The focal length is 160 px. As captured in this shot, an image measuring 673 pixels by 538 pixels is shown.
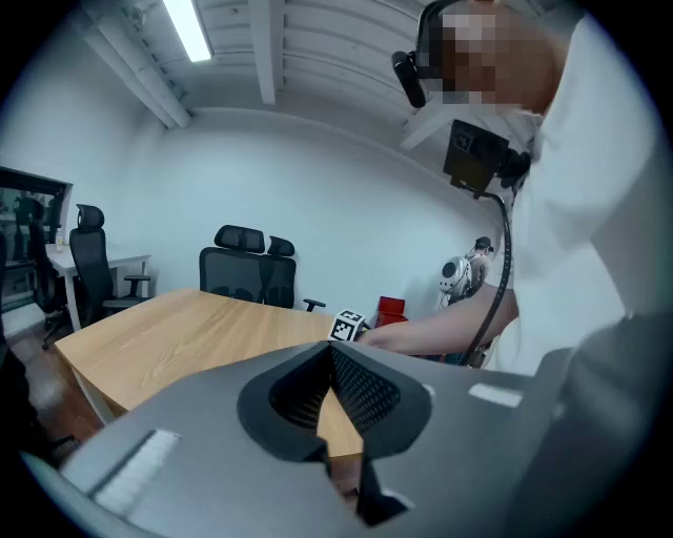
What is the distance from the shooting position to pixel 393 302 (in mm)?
1551

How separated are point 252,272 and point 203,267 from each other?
0.985ft

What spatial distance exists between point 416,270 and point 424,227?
46.7 centimetres

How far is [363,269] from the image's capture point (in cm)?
144.1

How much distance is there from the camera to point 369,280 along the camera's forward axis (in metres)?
1.473

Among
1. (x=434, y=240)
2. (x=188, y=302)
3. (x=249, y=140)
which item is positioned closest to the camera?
(x=188, y=302)

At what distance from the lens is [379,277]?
1.493 metres

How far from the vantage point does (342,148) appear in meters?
1.240

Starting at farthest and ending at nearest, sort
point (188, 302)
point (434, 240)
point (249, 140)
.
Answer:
1. point (434, 240)
2. point (249, 140)
3. point (188, 302)

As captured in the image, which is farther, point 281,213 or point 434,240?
point 434,240

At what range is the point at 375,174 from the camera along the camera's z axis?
1344 mm

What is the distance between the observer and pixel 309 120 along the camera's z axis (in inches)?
42.33

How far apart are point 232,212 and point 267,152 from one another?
583mm

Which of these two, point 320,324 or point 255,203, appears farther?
point 255,203

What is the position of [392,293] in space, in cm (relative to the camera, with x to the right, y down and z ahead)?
(58.4, 27.3, 155.3)

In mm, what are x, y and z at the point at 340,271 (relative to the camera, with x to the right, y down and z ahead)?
(43, 42, 1395)

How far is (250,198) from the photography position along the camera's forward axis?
3.740ft

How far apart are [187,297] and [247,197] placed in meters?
0.896

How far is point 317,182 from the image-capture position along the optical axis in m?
1.242

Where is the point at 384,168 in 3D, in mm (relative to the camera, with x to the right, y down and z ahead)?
(471, -946, 1353)

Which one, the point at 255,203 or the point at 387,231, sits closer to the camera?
the point at 255,203

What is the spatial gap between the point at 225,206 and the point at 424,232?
1.891 m

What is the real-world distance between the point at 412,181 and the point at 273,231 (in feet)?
4.739
